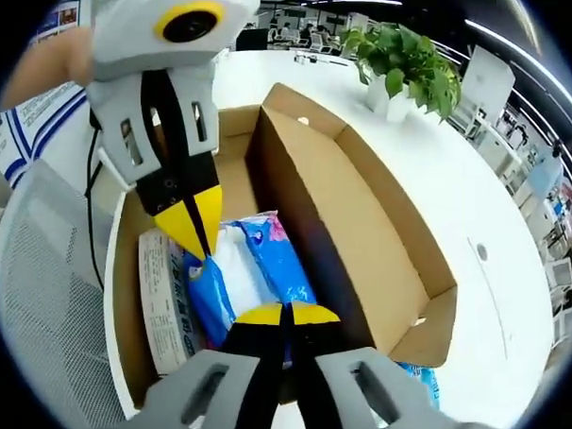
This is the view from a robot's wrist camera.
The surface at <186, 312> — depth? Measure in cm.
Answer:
12.8 centimeters
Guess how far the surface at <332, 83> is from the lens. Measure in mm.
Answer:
618 millimeters
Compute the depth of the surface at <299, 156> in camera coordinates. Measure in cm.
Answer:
18.3 centimeters
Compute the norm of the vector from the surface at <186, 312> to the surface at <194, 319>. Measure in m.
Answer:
0.011 meters
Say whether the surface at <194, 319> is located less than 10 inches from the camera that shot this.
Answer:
Yes
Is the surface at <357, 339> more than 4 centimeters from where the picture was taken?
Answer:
Yes
